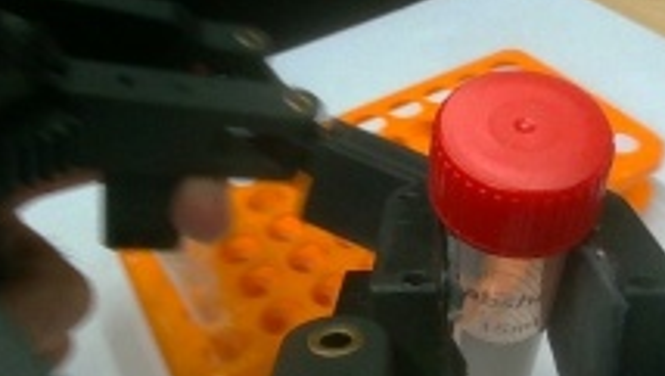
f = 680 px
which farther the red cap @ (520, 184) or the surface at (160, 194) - The surface at (160, 194)
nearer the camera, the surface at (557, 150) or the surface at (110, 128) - The surface at (557, 150)
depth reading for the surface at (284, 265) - 28.6 cm
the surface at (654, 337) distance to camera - 6.8 cm
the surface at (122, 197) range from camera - 15.3 cm
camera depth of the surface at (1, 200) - 13.4 cm
